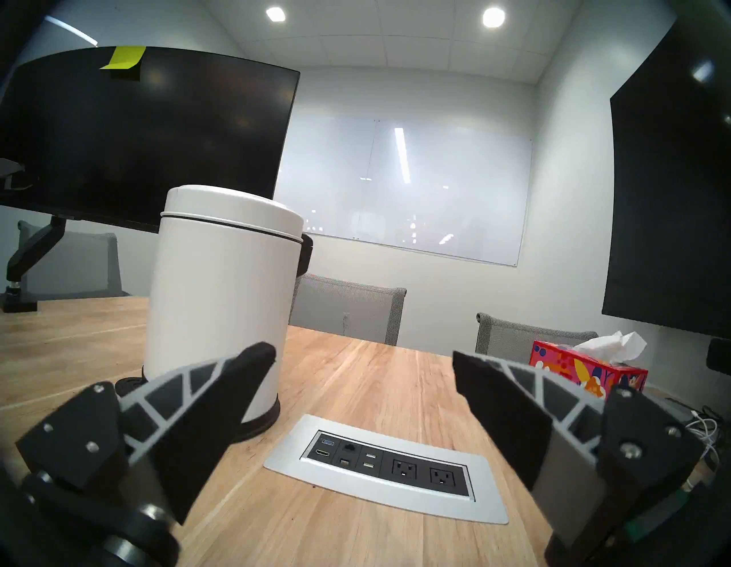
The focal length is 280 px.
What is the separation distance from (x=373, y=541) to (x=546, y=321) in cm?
196.4

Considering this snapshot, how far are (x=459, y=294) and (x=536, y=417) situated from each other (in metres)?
2.533

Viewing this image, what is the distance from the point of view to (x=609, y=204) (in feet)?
3.863

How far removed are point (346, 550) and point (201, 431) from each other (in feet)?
0.656

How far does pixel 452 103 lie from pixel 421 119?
34.4 cm

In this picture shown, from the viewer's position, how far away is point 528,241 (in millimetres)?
2225

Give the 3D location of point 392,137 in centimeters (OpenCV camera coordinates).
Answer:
(30.2, -134.9, 260.1)

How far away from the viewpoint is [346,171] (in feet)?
8.757

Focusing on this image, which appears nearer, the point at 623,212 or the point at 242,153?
the point at 242,153

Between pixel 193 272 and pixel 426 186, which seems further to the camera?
pixel 426 186

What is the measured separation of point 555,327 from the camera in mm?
1584

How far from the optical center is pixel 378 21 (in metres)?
2.037

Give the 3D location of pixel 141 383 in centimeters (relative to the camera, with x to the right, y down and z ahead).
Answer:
(-24.6, 11.9, 27.3)

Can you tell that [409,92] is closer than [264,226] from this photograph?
No

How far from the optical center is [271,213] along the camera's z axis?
0.283 m

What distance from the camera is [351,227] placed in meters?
2.644

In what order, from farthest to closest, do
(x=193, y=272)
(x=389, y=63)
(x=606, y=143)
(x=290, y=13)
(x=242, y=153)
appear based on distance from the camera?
(x=389, y=63), (x=290, y=13), (x=606, y=143), (x=242, y=153), (x=193, y=272)

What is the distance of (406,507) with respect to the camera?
231mm

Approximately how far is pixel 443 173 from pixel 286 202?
1550mm

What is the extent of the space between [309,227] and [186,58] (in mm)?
2284

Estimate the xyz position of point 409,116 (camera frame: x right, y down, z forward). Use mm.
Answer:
(468, -1562, 2579)

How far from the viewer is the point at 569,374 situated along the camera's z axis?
20.07 inches

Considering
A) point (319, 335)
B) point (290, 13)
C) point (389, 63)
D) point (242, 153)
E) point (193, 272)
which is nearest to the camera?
point (193, 272)
